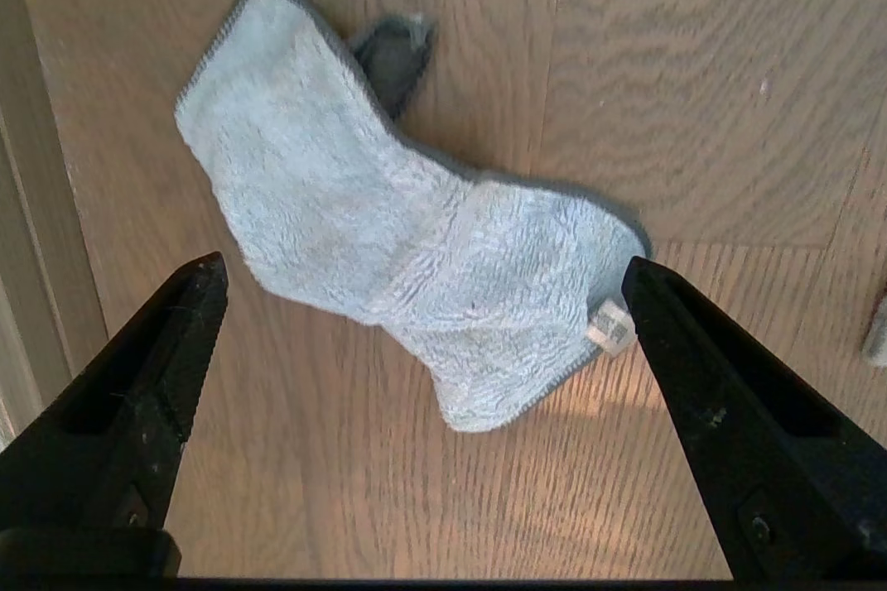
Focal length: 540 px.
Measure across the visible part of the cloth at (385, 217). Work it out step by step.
Physical size ≈ 22.5 cm
Opposite edges: (187, 85), (594, 356)
Size in the image = √((594 − 187)² + (356 − 85)²) = 489 px
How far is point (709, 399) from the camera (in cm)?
8.5
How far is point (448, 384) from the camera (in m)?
0.269
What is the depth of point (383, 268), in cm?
23.7
